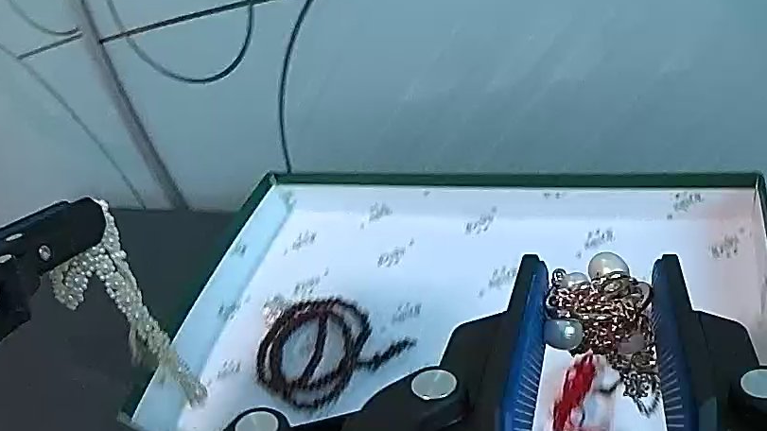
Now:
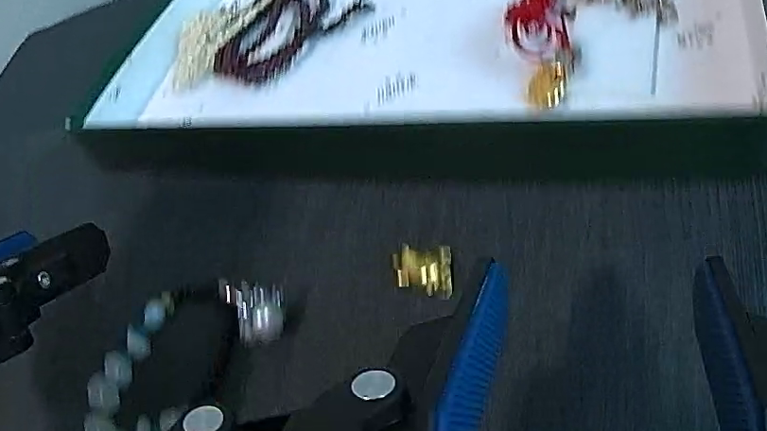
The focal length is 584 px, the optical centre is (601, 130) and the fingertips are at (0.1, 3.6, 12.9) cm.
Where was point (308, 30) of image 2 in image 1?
[352, 362]
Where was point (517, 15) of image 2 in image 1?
[561, 413]
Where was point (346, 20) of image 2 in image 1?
[389, 357]
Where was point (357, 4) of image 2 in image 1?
[399, 342]
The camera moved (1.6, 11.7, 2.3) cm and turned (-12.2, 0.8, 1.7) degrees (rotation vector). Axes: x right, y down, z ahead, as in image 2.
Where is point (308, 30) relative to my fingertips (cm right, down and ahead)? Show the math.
Match in image 1: (352, 362)
Lens distortion: too large to triangulate
Estimated depth ≈ 26.4 cm
Right of the camera ≈ -14.7 cm
Down from the camera ≈ -5.0 cm
Offset = (right, down, depth) − fingertips = (-14.7, -5.0, 26.4) − (0.1, 3.6, 12.9) = (-14.8, -8.6, 13.5) cm
Between the fingers? no
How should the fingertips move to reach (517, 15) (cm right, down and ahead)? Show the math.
Match in image 1: (561, 413)
Lens distortion: too large to triangulate
Estimated depth ≈ 23.3 cm
Right of the camera = (x − centre x) × depth / focal length = (517 − 601) × 23.3 / 584 = -3.4 cm
Down from the camera = (y − centre y) × depth / focal length = (15 − 130) × 23.3 / 584 = -4.6 cm
Offset = (right, down, depth) − fingertips = (-3.4, -4.6, 23.3) − (0.1, 3.6, 12.9) = (-3.5, -8.2, 10.4) cm
Between the fingers? no
